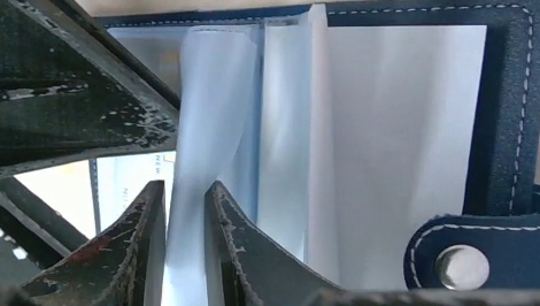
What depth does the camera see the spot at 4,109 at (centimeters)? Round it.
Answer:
Its depth is about 13 centimeters.
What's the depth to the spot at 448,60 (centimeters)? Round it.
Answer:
That's 13 centimeters.
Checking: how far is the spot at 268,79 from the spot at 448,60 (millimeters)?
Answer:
That's roughly 48 millimeters.
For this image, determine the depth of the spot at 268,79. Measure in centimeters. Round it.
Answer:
15 centimeters.
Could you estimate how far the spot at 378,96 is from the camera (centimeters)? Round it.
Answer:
It's roughly 14 centimeters from the lens.
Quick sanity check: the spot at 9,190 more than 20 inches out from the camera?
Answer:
No
